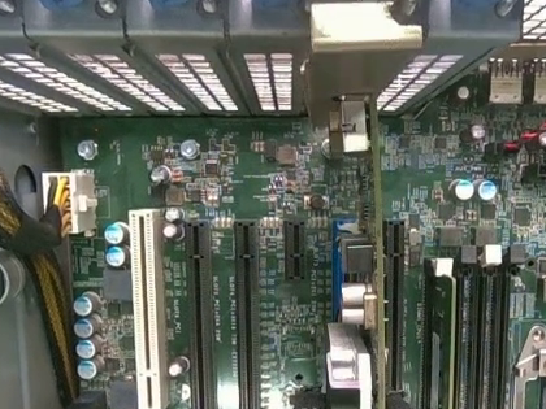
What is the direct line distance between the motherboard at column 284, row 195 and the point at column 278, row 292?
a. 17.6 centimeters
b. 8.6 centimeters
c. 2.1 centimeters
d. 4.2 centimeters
d.

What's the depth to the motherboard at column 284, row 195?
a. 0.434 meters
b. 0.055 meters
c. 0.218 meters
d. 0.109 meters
c.

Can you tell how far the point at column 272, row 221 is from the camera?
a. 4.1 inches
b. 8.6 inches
b.

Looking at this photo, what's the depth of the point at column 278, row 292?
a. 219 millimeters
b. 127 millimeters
a.

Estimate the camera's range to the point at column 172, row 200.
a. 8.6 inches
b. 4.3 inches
a.

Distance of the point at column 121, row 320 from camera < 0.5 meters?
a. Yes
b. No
a.

